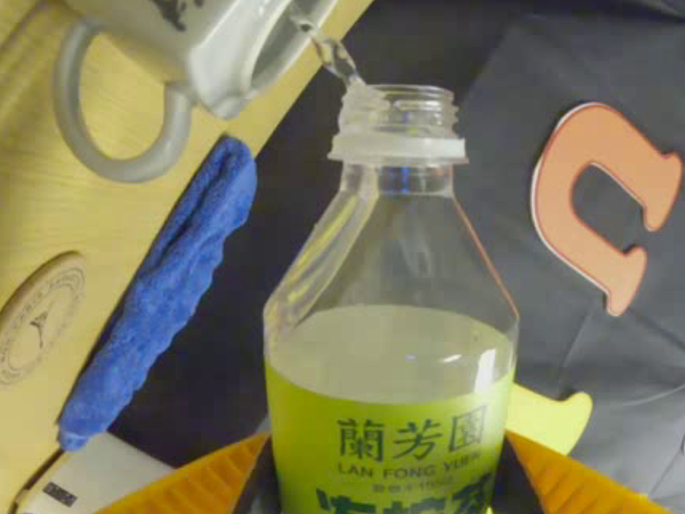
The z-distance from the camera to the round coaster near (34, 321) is 24.1 cm.
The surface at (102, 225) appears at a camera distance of 28.8 cm.
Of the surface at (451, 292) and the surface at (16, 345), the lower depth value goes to the surface at (451, 292).
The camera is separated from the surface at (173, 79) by 10.3 cm.
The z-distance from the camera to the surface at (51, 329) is 27.4 cm.
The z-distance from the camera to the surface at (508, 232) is 73.1 cm.
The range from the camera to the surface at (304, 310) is 11.3 cm.
